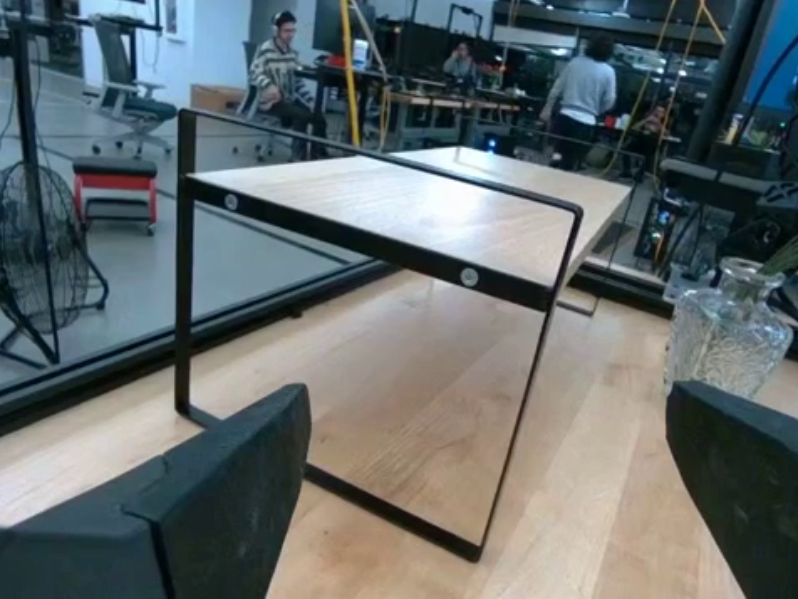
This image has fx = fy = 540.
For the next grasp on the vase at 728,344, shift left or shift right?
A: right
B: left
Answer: A
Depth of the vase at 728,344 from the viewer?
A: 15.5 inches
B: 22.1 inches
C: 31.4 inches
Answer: A
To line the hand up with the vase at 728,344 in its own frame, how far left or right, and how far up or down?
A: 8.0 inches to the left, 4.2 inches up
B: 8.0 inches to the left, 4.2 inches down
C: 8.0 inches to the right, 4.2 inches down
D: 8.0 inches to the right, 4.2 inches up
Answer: C
